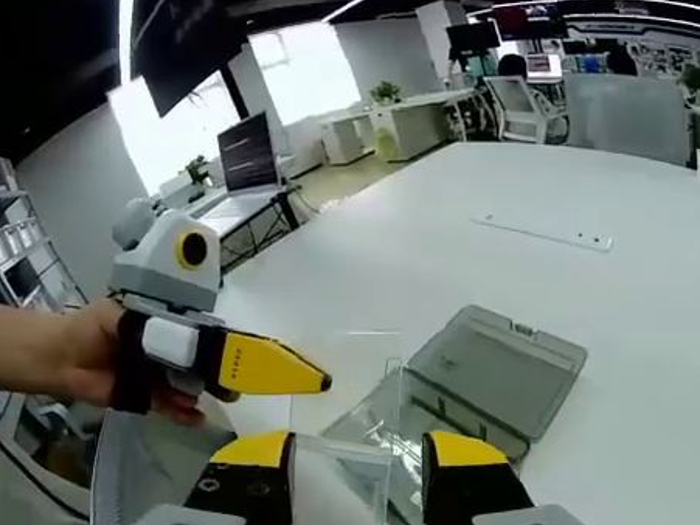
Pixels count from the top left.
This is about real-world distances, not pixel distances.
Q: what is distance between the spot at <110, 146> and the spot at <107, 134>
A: Around 18 cm, point to point.
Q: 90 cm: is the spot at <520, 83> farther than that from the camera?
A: yes
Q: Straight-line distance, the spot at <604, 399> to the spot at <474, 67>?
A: They're about 430 cm apart.
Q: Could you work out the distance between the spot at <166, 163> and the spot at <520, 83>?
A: Straight line: 386 cm.
